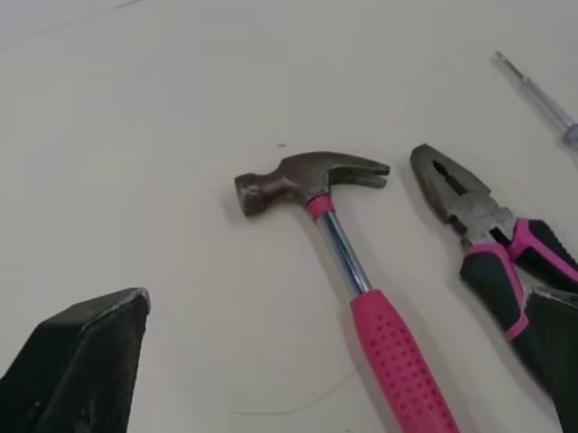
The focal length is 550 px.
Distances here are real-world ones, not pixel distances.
Operator: Based on this photo, what's the distance between the spot at <132, 306> and the spot at <117, 309>?
Robot: 0.008 meters
Operator: How far from the spot at <408, 285> is the spot at <415, 400>?
A) 0.030 meters
B) 0.056 meters
Robot: B) 0.056 meters
Operator: What's the camera's distance to the spot at <489, 183>?
A) 0.142 meters
B) 0.277 meters
Robot: B) 0.277 meters
Operator: Give an estimate of the distance between the spot at <489, 183> and the spot at <484, 321>.
A) 0.073 meters
B) 0.106 meters
Robot: A) 0.073 meters
Operator: Can you tell me which is farther away, the spot at <132, 306> or the spot at <484, 321>?
A) the spot at <484, 321>
B) the spot at <132, 306>
Robot: A) the spot at <484, 321>
Operator: Checking: how far is the spot at <408, 285> from my camera right now?
A) 0.173 meters
B) 0.080 meters
C) 0.118 meters
D) 0.254 meters
Robot: D) 0.254 meters
